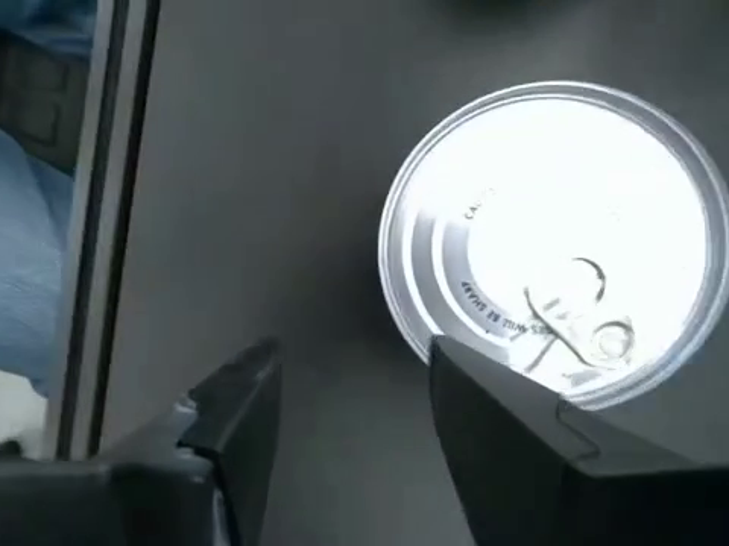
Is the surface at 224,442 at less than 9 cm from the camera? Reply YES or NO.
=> YES
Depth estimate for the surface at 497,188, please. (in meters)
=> approx. 0.136 m
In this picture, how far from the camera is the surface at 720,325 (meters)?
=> approx. 0.162 m
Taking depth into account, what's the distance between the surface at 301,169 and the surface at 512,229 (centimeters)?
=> approx. 7.5 cm
